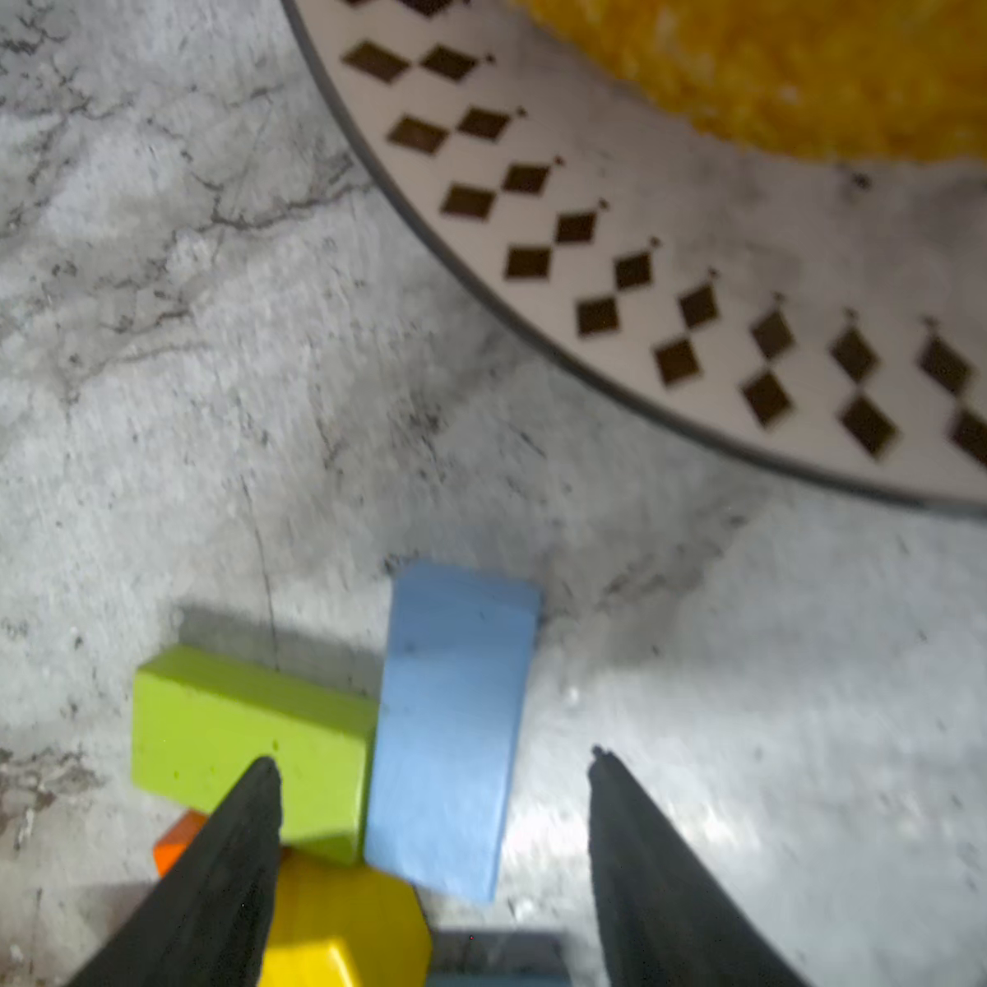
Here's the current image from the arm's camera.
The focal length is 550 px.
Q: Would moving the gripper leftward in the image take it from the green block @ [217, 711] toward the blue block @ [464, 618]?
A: No.
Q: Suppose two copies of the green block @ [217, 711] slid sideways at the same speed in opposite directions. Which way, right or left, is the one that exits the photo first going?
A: Left.
